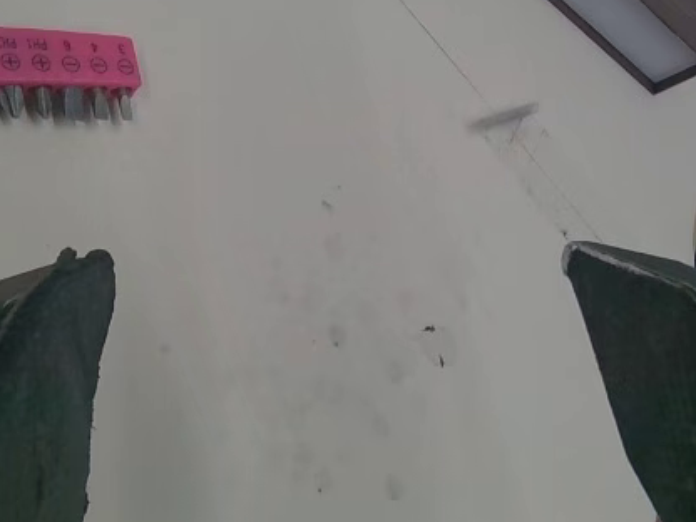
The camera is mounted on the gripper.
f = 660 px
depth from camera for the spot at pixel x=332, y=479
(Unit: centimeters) 18.9 cm
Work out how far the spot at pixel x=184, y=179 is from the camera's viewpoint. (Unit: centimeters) 18.3 cm
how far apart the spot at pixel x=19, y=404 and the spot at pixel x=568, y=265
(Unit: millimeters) 80 mm
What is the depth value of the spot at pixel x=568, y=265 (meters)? 0.106 m
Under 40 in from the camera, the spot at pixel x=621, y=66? yes
